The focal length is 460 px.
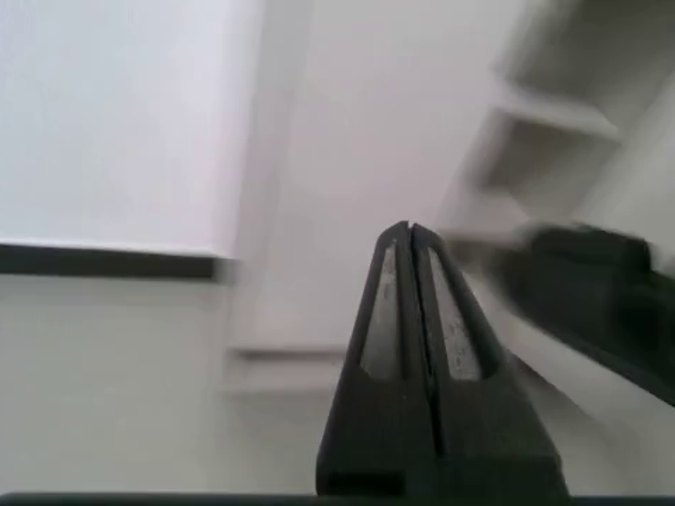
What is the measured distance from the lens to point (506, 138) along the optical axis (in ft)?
1.84

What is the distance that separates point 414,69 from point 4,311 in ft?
2.75

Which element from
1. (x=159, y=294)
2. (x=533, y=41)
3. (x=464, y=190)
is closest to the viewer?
(x=533, y=41)

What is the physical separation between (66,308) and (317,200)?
60.2 centimetres

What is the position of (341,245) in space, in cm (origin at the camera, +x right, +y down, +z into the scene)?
(0.4, -1.1, 63.8)

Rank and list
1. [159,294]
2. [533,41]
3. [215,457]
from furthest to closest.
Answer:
[159,294], [215,457], [533,41]

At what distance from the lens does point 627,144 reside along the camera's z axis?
1.976 feet

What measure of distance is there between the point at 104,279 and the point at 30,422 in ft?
0.96

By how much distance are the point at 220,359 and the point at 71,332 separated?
270 mm

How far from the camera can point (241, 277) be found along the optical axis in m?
0.64

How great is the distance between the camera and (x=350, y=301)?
0.73 metres

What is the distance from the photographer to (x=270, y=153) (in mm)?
509

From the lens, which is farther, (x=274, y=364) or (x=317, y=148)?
(x=274, y=364)

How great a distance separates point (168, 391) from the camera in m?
0.83

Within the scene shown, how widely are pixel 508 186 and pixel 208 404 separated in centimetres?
63.0

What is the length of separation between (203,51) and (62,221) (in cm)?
42.0

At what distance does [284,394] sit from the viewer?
0.87 meters

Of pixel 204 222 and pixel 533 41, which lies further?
pixel 204 222

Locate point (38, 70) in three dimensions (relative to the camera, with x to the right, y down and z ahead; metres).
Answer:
(-0.435, -0.265, 0.686)

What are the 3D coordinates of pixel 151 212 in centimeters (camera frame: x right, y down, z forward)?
(-35.5, -7.6, 88.7)

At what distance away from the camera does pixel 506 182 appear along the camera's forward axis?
2.016 ft

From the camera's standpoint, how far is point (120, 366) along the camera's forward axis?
0.84m
